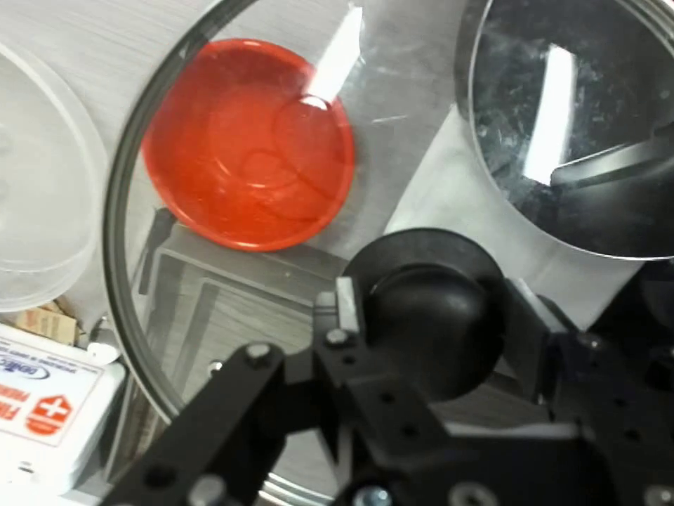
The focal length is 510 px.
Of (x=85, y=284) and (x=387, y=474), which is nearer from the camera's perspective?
(x=387, y=474)

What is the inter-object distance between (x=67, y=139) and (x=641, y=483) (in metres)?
0.489

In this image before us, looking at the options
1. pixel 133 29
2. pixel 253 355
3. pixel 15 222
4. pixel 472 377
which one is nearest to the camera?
pixel 253 355

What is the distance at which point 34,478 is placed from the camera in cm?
48.1

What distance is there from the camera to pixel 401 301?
0.155m

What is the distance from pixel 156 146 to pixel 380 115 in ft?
0.593

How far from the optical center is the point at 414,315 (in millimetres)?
155

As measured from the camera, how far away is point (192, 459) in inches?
3.40

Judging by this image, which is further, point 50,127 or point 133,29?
point 50,127

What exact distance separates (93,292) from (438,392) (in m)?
0.461

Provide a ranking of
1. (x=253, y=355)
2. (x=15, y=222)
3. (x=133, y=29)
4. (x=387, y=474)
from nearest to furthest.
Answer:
(x=387, y=474), (x=253, y=355), (x=133, y=29), (x=15, y=222)

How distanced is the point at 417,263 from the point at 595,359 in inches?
2.36

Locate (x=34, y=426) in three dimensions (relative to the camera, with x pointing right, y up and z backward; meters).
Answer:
(-0.286, -0.163, -0.483)

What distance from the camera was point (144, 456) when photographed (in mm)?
88

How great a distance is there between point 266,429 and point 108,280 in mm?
119

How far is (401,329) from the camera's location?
15.5 centimetres

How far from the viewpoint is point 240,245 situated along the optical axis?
417mm

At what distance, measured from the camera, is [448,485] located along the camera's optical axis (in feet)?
0.243

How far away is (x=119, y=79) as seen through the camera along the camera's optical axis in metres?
0.430

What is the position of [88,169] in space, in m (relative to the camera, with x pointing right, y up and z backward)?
(-0.205, 0.069, -0.424)

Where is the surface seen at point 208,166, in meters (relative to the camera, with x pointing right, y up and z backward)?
(-0.109, 0.073, -0.436)

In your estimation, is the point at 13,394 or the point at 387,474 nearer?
the point at 387,474

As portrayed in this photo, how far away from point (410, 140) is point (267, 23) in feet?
0.480
